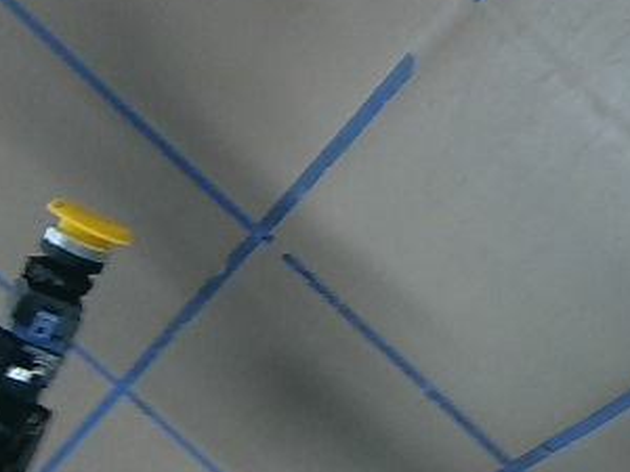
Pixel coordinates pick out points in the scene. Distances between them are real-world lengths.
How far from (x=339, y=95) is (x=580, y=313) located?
19.7cm

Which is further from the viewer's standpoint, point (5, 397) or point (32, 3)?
point (32, 3)

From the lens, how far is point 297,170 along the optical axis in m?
0.625

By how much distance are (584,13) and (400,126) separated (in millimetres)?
135

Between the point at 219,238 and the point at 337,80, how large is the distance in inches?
6.57

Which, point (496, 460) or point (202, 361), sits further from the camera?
point (202, 361)

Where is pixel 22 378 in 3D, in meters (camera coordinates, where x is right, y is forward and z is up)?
(-0.140, 0.501, -0.069)

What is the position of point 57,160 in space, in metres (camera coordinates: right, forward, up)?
(-0.181, 0.726, 0.054)

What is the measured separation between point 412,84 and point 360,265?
0.463 ft

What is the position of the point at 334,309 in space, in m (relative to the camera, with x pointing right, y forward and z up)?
(0.014, 0.673, -0.050)

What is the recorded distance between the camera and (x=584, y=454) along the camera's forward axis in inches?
24.89

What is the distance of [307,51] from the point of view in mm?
574

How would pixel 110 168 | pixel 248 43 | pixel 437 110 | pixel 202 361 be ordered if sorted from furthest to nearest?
pixel 202 361 > pixel 110 168 > pixel 248 43 > pixel 437 110

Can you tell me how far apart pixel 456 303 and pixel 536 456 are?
0.128 m

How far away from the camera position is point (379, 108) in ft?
1.871

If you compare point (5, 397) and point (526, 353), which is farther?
point (526, 353)

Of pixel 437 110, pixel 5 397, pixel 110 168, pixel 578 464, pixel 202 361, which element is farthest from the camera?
pixel 202 361

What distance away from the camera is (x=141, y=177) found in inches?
27.32

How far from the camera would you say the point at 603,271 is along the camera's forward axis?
1.813ft

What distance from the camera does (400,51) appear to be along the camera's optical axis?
543 millimetres

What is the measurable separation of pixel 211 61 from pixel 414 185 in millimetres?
148

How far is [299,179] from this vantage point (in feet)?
2.058

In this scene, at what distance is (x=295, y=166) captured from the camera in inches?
24.57
